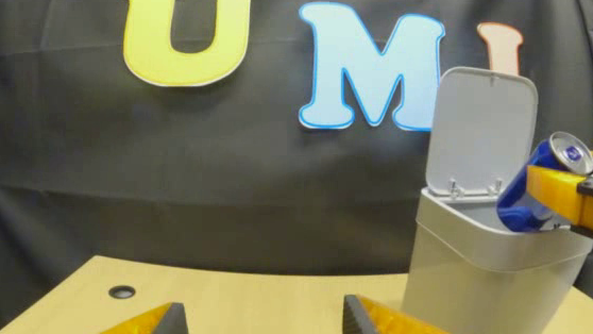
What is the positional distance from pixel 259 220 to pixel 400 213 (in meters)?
0.332

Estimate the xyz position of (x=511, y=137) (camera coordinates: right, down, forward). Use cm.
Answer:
(37.6, -5.3, 50.3)

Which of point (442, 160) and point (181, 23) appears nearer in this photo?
point (442, 160)

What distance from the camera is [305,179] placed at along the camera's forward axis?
0.760 m

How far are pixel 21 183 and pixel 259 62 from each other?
0.755m

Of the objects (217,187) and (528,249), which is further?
(217,187)

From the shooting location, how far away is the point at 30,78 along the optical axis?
67.7 centimetres

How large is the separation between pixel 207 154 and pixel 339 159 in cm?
29.5

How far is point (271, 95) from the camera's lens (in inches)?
28.71

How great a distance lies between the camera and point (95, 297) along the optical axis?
59.6cm

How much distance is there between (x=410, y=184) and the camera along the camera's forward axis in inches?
30.14

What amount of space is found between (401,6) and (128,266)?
1015 millimetres

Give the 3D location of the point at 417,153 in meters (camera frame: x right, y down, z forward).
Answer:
(0.281, -0.033, 0.755)

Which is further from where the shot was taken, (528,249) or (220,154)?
(220,154)

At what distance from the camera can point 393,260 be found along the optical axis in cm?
79.8

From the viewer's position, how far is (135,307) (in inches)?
23.19

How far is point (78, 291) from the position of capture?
60.0 centimetres
